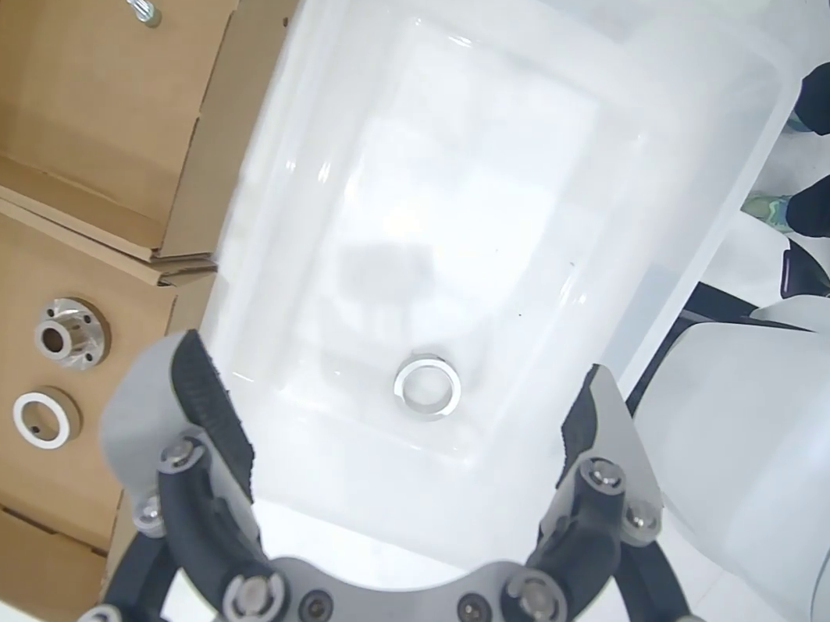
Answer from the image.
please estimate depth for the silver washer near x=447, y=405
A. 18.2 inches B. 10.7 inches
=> B
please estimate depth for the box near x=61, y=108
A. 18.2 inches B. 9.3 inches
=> B
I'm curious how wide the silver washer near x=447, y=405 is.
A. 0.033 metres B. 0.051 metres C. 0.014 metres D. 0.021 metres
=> B
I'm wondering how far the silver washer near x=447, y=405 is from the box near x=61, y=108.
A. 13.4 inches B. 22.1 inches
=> A
